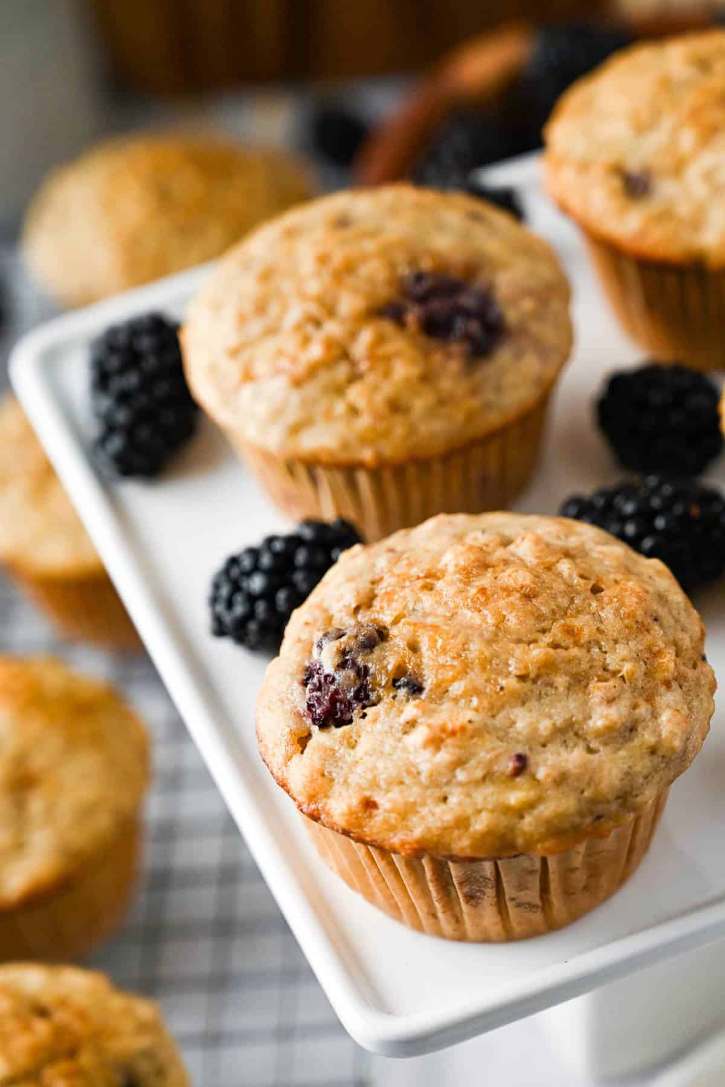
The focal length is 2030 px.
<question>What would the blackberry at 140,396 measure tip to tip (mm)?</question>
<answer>30mm</answer>
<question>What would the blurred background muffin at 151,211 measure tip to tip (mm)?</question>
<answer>81mm</answer>
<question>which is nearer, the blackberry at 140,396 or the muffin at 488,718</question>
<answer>the muffin</answer>
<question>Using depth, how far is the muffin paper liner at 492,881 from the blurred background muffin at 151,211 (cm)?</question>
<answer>30.0cm</answer>
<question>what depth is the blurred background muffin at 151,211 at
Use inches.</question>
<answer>22.1in</answer>
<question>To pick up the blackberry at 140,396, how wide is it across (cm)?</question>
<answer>1.9cm</answer>
